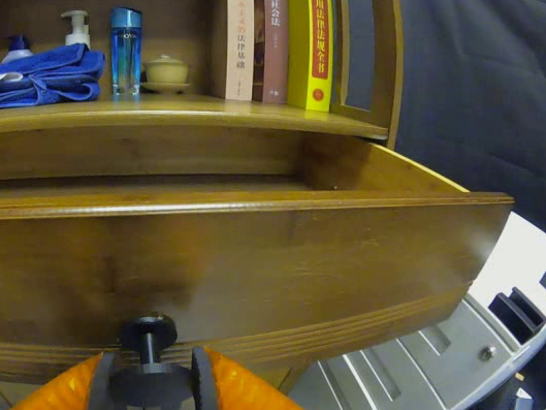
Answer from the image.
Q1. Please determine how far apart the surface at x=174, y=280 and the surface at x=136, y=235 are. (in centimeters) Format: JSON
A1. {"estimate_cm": 3.1}

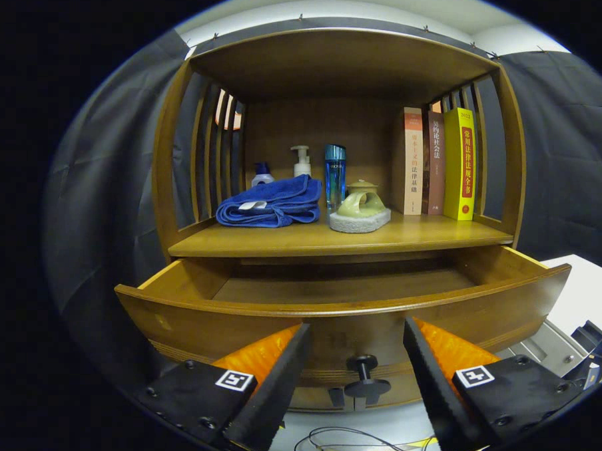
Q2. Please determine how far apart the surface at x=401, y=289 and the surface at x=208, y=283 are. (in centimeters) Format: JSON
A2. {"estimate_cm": 36.1}

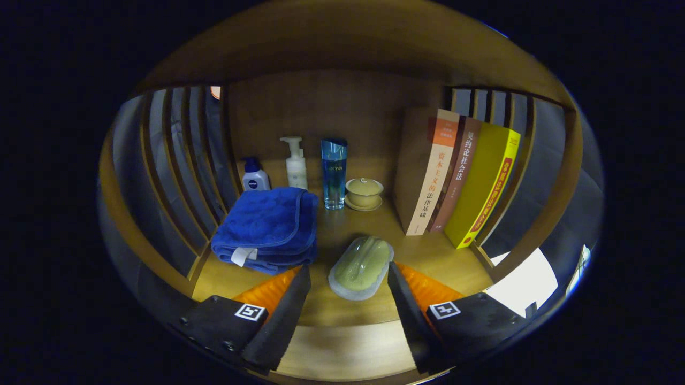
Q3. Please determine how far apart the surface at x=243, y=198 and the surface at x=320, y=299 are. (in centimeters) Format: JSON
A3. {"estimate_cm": 27.1}

